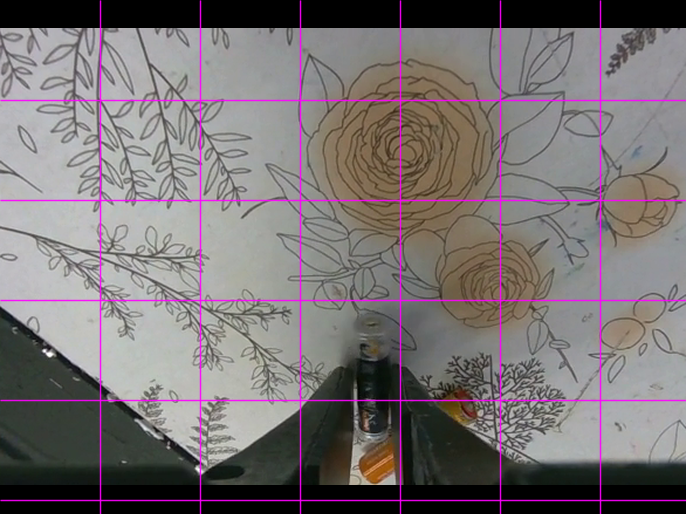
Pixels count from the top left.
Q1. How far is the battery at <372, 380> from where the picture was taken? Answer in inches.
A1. Around 5.8 inches

